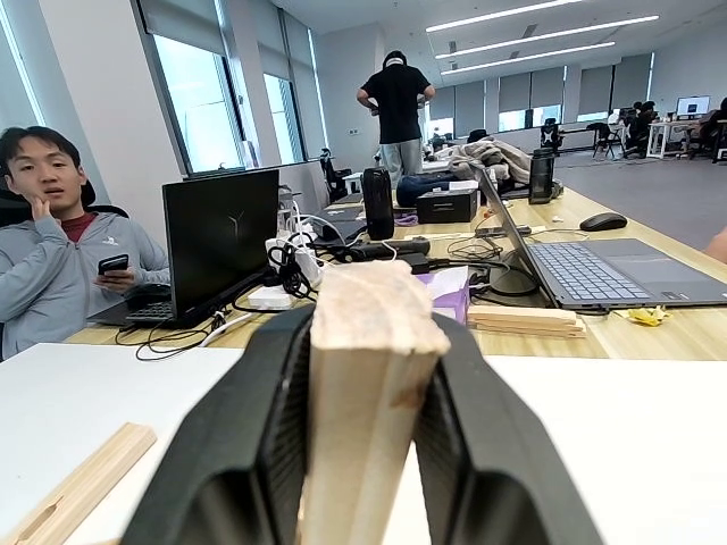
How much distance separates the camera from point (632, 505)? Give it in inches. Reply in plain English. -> The distance from the camera to point (632, 505) is 8.5 in.
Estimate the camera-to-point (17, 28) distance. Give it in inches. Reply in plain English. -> The distance from the camera to point (17, 28) is 48.1 in.
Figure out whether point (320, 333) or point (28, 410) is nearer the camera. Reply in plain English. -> Point (28, 410) and point (320, 333) differ in depth, and the closer of them is point (320, 333).
